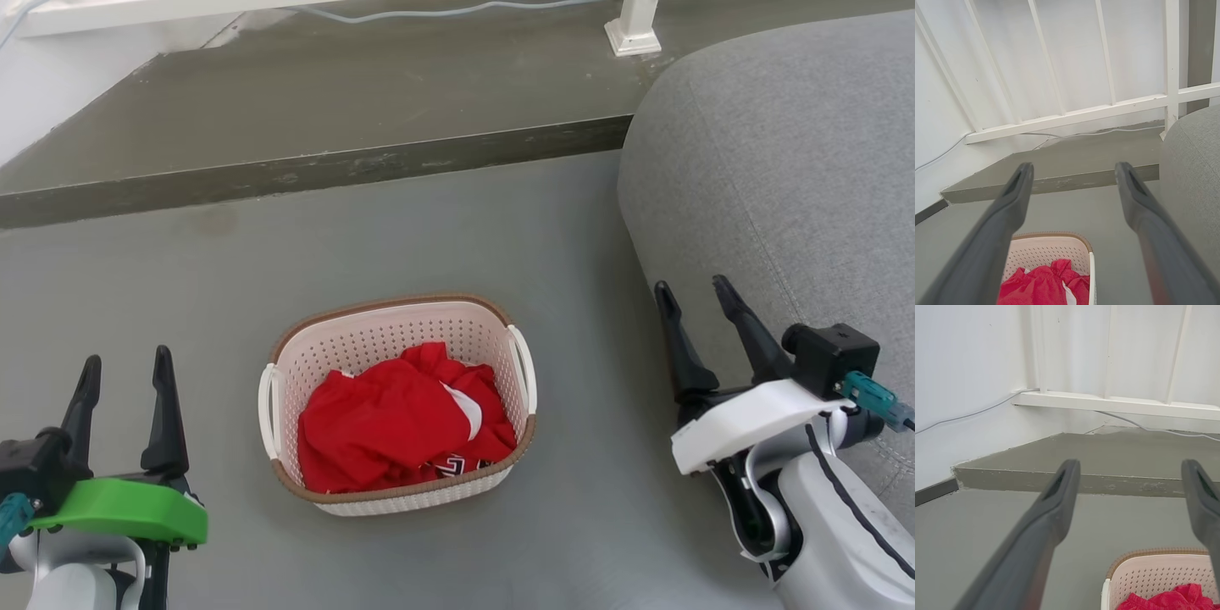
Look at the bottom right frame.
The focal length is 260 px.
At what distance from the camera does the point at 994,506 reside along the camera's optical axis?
75.4 centimetres

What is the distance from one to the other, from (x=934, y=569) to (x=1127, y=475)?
0.508 metres

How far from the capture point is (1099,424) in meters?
0.989

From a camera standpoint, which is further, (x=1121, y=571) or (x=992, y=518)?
(x=992, y=518)

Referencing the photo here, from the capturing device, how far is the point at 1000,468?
77.0 cm

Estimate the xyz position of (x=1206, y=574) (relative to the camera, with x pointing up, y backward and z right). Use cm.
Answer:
(-23.4, -45.9, 27.0)

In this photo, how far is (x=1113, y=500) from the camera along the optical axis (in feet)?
2.436

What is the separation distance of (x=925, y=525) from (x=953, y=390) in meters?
0.341

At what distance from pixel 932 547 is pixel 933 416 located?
306mm

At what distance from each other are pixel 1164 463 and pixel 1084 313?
1.741 ft

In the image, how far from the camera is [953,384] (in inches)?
26.15

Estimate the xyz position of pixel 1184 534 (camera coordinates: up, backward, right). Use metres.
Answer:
(-0.204, -0.626, 0.303)

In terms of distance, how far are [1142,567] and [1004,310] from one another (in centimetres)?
66.2

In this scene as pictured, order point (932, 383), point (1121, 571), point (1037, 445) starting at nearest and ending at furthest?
point (1121, 571) → point (932, 383) → point (1037, 445)

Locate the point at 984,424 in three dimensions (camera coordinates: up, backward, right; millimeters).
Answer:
(92, -766, -225)

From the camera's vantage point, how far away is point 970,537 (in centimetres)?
66.6

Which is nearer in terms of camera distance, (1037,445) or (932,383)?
(932,383)

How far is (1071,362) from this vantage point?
83.5cm

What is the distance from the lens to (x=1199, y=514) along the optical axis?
7.9cm

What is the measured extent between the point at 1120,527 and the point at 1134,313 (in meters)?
0.636

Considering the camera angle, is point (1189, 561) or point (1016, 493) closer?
point (1189, 561)

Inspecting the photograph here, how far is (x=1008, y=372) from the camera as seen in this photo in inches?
28.72

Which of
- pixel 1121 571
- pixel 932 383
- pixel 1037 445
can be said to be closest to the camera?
pixel 1121 571
